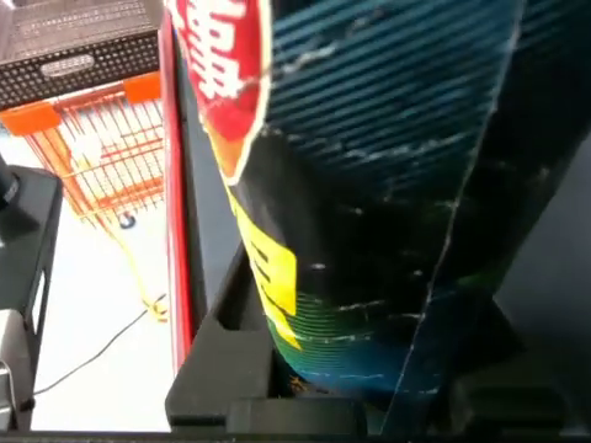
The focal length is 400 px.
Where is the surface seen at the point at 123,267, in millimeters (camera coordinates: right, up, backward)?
(-573, -154, -1369)

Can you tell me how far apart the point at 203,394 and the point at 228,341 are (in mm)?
12

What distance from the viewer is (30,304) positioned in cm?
38.1

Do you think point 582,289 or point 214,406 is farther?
point 582,289

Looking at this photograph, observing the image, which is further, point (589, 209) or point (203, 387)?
point (589, 209)

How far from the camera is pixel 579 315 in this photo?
198mm

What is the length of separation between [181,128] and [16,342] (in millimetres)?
234

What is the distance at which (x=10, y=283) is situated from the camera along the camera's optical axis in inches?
15.45

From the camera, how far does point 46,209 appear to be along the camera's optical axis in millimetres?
447

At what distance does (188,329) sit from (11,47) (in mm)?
874

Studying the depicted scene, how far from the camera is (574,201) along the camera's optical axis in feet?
0.81

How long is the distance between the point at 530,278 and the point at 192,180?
0.720 ft

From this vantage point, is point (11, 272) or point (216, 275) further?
point (11, 272)

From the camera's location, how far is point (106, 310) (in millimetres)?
1284

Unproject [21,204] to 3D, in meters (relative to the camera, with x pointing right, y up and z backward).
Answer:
(-0.294, 0.018, -0.443)

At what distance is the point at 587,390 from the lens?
6.90 inches

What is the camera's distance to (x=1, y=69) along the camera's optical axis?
0.75m
